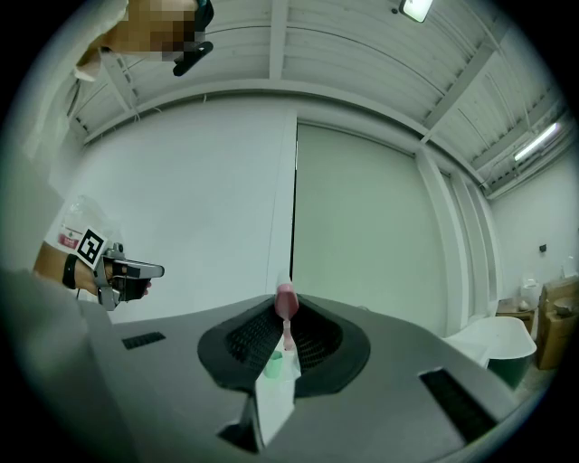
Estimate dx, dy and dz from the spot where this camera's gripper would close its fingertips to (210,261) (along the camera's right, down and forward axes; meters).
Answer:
(-0.350, 0.091, 0.449)

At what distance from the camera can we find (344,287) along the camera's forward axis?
0.764 metres

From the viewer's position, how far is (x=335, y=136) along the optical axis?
116.7 cm

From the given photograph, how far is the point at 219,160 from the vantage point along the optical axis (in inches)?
28.74

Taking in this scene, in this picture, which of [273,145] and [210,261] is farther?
[273,145]

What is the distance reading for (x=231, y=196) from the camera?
0.663 metres

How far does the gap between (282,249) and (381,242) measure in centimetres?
75.0

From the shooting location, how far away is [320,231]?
0.851 m

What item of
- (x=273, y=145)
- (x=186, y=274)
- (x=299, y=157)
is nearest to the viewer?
(x=186, y=274)

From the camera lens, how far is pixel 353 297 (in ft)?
2.466

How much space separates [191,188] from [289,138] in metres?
0.702

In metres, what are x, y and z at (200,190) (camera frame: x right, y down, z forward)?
(-0.491, -0.217, 0.657)

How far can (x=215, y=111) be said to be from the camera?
911 millimetres

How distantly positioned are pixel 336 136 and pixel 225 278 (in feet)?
4.967

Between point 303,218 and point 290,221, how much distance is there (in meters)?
0.231

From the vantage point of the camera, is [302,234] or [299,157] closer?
[302,234]

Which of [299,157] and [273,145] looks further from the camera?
[299,157]

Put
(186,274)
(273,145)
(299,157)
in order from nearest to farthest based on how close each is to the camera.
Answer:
(186,274), (273,145), (299,157)

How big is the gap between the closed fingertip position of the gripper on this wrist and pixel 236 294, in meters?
0.525

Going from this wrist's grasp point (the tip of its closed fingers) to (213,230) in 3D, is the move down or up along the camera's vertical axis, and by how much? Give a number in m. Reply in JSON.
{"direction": "up", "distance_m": 0.051}

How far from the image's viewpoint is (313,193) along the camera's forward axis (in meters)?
0.927

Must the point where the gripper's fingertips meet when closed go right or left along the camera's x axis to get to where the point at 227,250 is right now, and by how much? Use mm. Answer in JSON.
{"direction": "left", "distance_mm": 274}

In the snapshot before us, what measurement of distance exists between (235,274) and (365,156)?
4.712 ft

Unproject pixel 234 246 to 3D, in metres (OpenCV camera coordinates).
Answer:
(-0.249, 0.076, 0.590)

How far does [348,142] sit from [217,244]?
1437 mm

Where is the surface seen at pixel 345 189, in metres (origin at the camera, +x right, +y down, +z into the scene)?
(0.421, -0.307, 0.976)

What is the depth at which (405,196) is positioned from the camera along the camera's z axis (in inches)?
41.60
